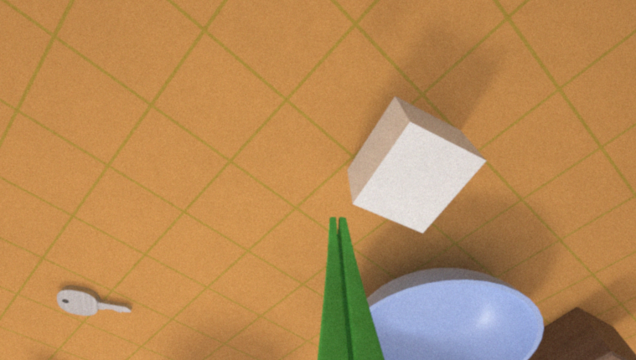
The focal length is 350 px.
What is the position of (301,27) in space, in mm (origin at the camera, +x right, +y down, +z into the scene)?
(-7, -60, 135)

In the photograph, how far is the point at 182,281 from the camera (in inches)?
8.37

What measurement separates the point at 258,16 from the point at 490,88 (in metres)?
0.101

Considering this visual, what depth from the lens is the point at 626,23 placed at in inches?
5.32

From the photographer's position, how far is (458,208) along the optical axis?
18.4cm

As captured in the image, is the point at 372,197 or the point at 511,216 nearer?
the point at 372,197

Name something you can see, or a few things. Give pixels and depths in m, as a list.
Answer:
- block [411,167]: 0.137 m
- bowl [454,324]: 0.232 m
- key [86,301]: 0.216 m

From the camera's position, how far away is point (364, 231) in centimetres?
19.2

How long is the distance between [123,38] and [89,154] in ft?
0.200

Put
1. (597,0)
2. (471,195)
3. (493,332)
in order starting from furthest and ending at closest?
(493,332) > (471,195) > (597,0)

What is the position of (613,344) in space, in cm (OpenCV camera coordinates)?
(18.0, 10.0, 21.3)

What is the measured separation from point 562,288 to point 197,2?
257 mm

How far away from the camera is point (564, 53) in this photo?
0.141m

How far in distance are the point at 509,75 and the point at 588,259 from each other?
135 mm

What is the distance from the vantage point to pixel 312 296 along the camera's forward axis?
0.221 metres

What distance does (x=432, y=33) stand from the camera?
13.7cm

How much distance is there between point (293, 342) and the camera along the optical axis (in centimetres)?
24.8
